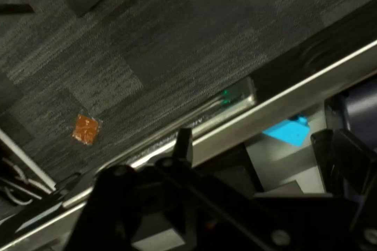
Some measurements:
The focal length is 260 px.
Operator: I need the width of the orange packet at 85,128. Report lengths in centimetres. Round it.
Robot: Probably around 12 centimetres.
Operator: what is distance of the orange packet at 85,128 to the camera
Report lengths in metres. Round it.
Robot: About 1.31 metres from the camera.
